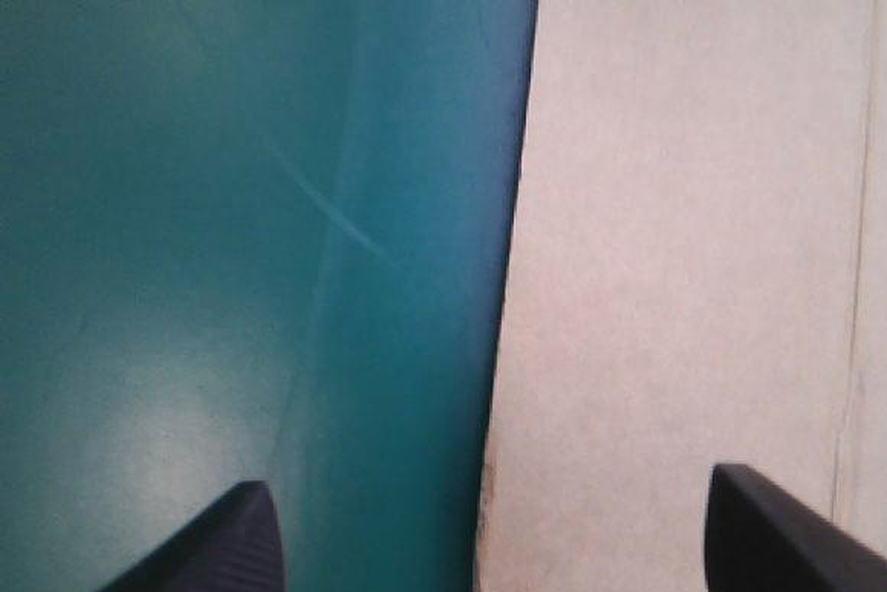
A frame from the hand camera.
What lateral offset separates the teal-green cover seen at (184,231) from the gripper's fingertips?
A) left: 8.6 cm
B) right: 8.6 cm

A) left: 8.6 cm

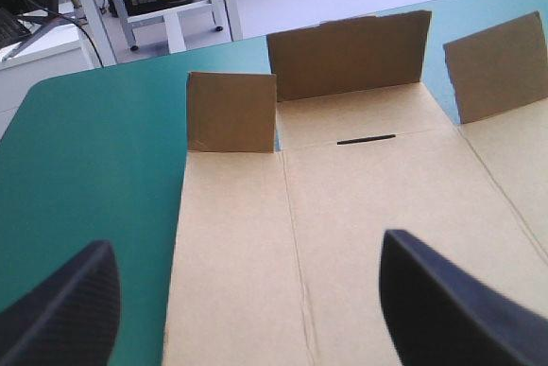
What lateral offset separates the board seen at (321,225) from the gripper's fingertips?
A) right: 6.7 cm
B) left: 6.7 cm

A) right: 6.7 cm

